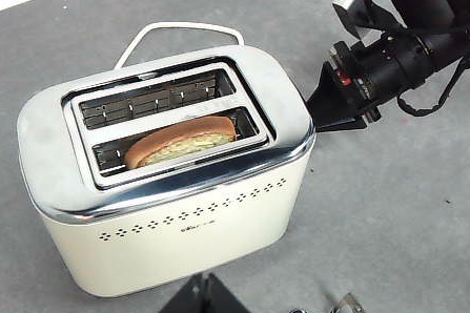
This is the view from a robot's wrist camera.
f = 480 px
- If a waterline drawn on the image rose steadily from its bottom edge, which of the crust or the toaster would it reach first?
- the toaster
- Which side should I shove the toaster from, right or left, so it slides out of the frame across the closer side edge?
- right
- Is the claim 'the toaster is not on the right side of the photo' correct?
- yes
